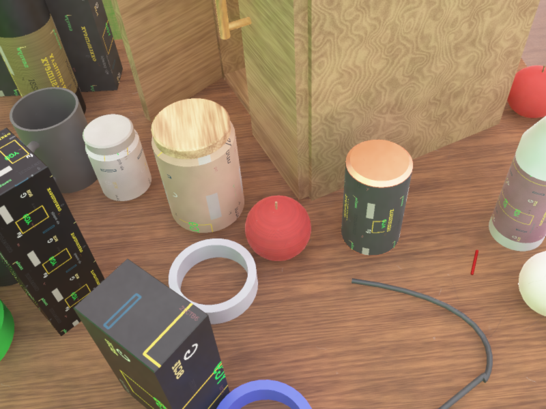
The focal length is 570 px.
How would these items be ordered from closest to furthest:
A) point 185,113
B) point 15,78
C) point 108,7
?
1. point 185,113
2. point 15,78
3. point 108,7

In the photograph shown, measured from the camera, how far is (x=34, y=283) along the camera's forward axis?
0.521 m

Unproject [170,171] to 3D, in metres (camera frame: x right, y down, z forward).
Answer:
(-0.106, -0.034, 0.590)

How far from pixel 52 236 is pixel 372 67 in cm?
35.1

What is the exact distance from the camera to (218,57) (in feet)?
2.714

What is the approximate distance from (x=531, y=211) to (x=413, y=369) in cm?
20.1

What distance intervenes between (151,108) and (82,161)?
0.444ft

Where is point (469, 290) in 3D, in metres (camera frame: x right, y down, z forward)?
(0.207, 0.091, 0.599)

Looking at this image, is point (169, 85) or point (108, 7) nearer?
point (169, 85)

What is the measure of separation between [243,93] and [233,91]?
2.3 cm

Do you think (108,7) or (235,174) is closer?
(235,174)

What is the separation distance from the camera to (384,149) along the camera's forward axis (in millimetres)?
570

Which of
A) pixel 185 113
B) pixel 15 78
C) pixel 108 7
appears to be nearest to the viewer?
pixel 185 113

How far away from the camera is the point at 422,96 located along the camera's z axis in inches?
25.52

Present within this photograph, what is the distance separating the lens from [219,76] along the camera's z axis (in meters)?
0.850

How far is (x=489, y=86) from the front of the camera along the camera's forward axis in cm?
69.5

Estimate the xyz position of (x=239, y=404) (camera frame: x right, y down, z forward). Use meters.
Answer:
(-0.031, 0.185, 0.524)

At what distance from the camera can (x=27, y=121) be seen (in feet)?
2.290

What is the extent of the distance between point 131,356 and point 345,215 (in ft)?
0.947

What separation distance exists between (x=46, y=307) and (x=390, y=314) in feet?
1.125

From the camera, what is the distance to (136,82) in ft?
2.475

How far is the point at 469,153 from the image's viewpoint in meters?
0.729

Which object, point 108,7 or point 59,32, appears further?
point 108,7
